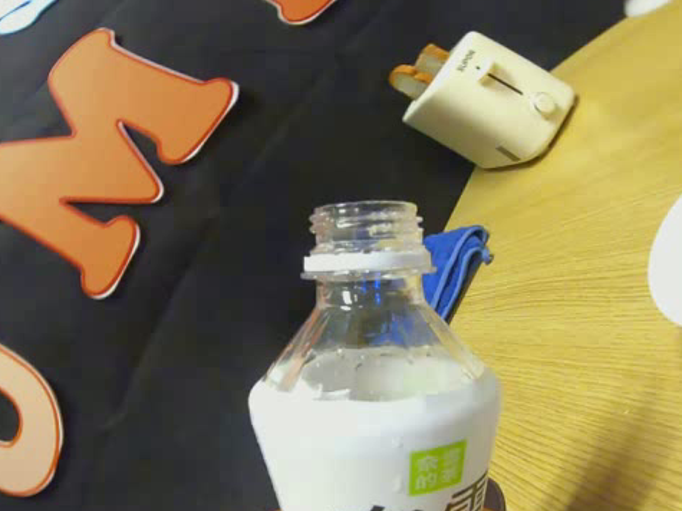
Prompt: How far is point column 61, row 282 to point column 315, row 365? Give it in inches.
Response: 23.1

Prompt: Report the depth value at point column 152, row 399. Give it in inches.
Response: 21.7

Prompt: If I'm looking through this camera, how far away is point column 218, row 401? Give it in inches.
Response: 22.4

